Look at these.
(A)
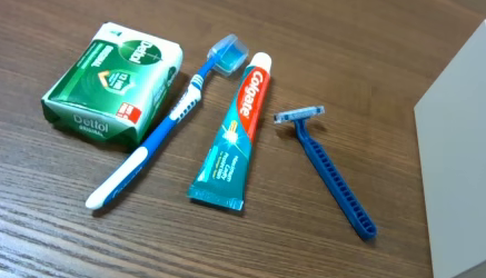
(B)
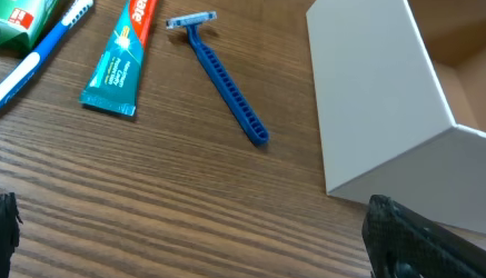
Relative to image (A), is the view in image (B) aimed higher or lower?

Lower

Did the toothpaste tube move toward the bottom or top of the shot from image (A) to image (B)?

Top

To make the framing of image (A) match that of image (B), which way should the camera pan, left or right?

Right

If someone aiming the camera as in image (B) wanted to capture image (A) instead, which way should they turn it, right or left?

Left

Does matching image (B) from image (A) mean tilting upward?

No

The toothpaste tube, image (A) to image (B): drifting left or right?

Left

